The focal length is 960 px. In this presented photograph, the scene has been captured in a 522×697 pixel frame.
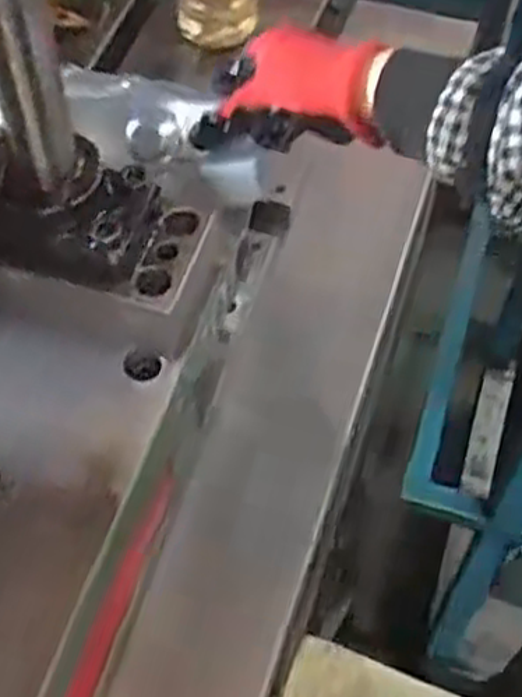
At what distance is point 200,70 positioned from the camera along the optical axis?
2.572ft

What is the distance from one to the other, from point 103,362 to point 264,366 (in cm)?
14.0

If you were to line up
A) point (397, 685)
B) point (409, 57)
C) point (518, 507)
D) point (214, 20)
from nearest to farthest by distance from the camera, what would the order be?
point (409, 57) → point (397, 685) → point (214, 20) → point (518, 507)

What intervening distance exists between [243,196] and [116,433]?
0.218 meters

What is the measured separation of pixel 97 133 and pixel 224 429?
0.205 m

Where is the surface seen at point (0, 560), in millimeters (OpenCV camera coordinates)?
(-117, 95, 429)

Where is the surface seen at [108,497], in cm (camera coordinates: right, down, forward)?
(-7.4, 7.2, 46.2)

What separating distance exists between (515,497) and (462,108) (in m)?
0.658

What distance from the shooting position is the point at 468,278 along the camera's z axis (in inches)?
59.81

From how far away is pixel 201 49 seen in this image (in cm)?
79.9

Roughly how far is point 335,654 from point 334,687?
0.018m

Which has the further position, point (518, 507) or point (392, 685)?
point (518, 507)

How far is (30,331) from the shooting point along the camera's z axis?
0.509 m

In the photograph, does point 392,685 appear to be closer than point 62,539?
No

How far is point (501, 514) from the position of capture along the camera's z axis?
105.4cm

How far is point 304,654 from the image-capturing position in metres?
0.561

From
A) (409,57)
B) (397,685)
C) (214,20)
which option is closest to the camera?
(409,57)

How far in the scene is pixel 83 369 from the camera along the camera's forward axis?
498 millimetres

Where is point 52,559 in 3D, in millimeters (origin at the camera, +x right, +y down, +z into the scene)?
(-96, 97, 441)

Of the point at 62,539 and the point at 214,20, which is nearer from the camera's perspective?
the point at 62,539

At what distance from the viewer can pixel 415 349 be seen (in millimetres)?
1651

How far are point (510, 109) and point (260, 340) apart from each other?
22.8 centimetres

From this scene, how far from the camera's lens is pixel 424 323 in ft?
5.261
